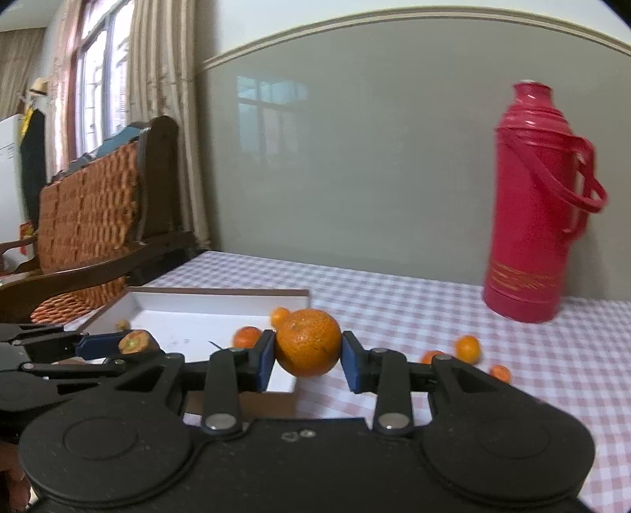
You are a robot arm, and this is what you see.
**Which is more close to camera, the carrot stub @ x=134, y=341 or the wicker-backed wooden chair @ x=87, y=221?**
The carrot stub.

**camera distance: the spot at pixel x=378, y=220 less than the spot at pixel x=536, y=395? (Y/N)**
N.

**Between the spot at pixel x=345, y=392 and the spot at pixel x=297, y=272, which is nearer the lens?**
The spot at pixel x=345, y=392.

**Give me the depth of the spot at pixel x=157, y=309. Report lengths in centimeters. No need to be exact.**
47 centimeters.

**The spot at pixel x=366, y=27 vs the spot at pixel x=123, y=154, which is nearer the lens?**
The spot at pixel x=366, y=27.

